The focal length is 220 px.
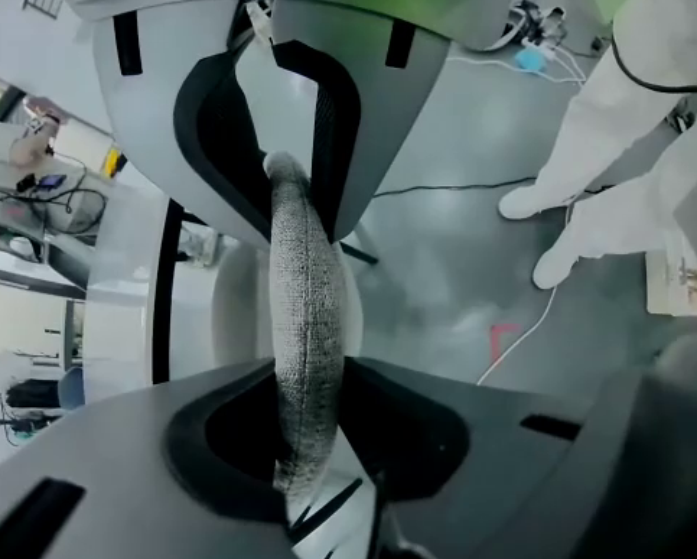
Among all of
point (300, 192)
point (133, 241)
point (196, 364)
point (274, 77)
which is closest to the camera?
point (300, 192)

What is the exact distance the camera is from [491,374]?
70.1 cm

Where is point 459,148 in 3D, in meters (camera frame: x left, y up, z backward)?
(-0.494, 0.539, -0.799)

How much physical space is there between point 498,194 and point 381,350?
747 millimetres

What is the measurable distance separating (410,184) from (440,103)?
482 mm

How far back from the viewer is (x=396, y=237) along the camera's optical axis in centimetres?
86.6

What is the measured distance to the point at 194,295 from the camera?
1295 millimetres

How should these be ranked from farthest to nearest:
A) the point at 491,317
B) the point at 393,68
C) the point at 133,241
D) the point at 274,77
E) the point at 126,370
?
the point at 274,77, the point at 491,317, the point at 133,241, the point at 126,370, the point at 393,68

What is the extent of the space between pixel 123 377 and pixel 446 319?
2.906 ft

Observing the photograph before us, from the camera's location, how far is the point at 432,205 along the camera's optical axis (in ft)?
2.71

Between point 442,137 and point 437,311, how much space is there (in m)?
0.73

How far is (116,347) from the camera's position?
246mm

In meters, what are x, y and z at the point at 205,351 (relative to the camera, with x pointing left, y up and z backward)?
(0.883, -0.487, -1.184)

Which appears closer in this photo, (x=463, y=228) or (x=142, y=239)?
(x=142, y=239)

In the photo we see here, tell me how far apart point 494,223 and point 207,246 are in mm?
1639

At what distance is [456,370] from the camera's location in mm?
742

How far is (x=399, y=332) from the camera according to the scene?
825 mm

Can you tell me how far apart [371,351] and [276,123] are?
1628 mm

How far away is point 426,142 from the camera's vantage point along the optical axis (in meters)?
0.85

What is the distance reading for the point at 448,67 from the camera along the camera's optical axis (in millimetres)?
827

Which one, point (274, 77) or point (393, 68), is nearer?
point (393, 68)

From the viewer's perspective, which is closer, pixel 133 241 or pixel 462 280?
pixel 133 241

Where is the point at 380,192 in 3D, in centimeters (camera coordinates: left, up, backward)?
(-14.7, 37.4, -90.9)
